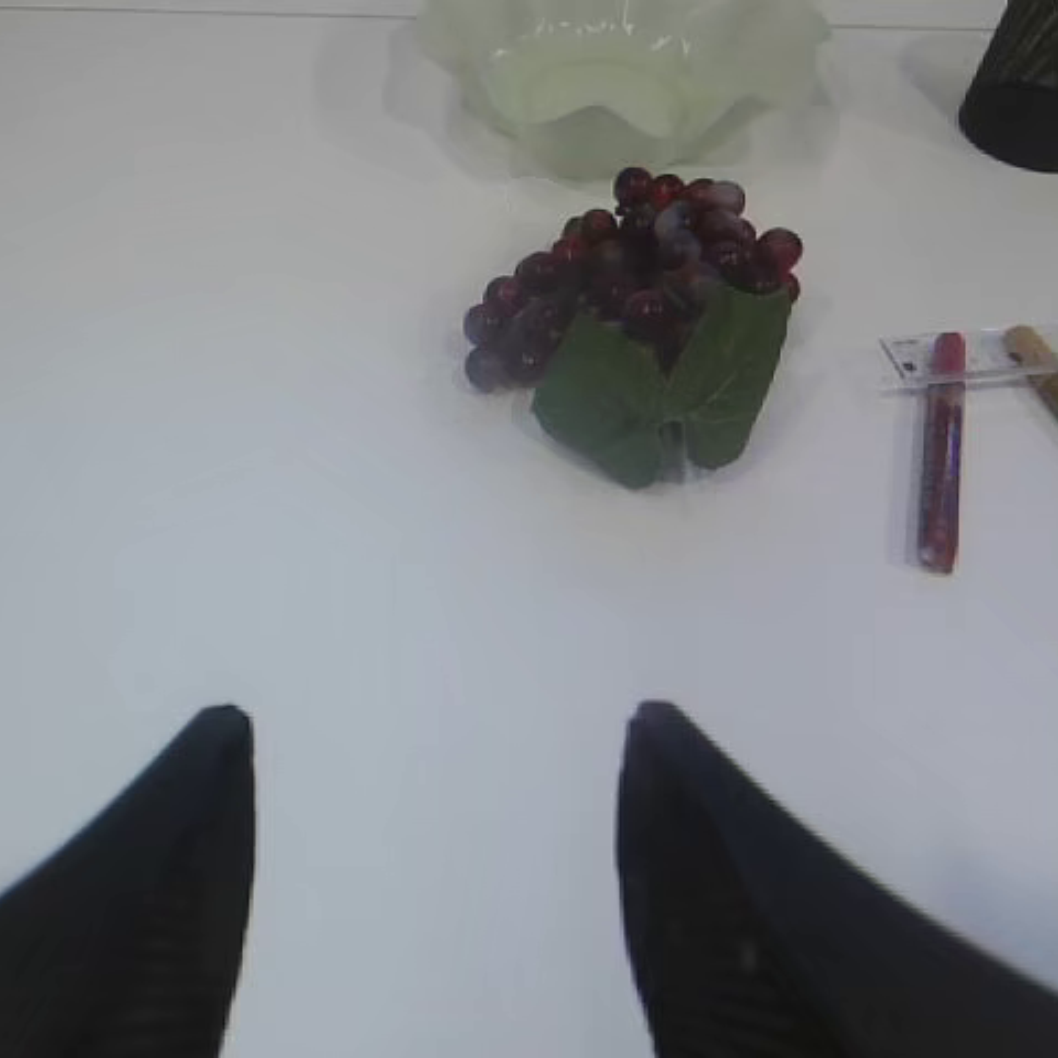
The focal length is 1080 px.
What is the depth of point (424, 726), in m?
0.38
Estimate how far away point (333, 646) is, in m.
0.40
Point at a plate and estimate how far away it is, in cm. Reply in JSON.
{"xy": [620, 67], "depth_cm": 63.7}
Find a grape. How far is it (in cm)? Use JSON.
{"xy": [638, 274], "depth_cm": 47.6}
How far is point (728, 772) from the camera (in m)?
0.10
